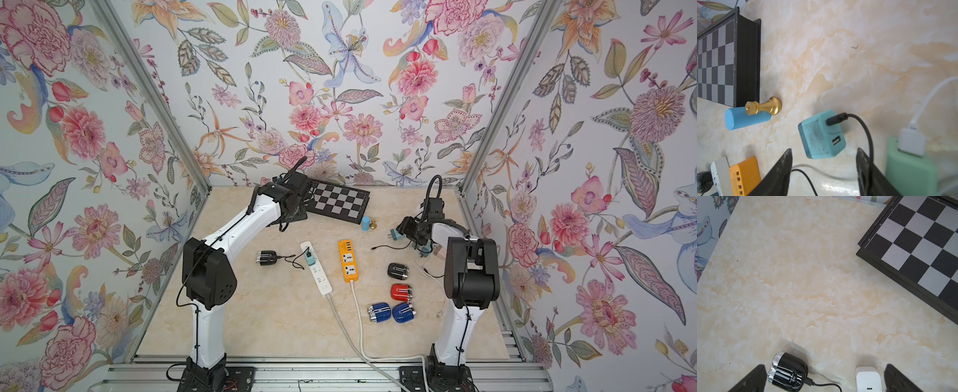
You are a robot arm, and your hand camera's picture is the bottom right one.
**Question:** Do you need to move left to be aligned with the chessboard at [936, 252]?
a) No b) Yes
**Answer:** a

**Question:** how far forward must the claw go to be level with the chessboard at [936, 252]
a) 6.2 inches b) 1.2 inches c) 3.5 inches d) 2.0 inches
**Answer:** a

